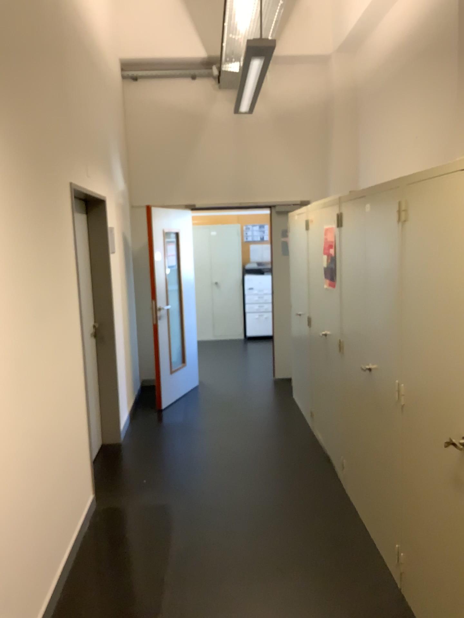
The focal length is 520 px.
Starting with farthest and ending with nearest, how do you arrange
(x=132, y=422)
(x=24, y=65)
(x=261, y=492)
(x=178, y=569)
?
1. (x=132, y=422)
2. (x=261, y=492)
3. (x=178, y=569)
4. (x=24, y=65)

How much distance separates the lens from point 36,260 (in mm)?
2328

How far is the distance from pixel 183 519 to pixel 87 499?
594mm

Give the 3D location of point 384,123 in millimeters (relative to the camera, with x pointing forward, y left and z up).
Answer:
(4613, -1366, 1598)

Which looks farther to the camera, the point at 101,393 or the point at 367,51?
the point at 367,51

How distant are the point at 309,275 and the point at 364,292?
57.3 inches

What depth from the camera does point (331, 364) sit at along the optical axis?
3.63m

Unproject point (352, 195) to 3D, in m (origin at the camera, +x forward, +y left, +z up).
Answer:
(2.88, -0.68, 0.59)

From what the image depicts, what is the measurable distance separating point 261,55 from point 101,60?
1.40 metres

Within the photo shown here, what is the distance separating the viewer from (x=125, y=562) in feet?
8.89

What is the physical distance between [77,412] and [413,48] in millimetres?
3494

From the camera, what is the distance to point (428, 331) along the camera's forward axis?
197cm

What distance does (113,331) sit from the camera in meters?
4.55

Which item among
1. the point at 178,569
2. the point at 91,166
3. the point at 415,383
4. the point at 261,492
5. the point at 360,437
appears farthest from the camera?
the point at 91,166

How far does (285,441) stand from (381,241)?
2.32 meters

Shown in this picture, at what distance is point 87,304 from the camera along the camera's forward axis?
3826 mm

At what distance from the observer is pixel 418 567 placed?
2154mm

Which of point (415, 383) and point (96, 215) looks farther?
point (96, 215)

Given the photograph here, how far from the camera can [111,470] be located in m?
3.78

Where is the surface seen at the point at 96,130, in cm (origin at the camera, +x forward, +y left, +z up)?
(390, 101, 130)

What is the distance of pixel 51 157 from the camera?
263cm

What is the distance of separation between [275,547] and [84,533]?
3.60ft

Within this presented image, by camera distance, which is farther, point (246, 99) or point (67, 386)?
point (246, 99)
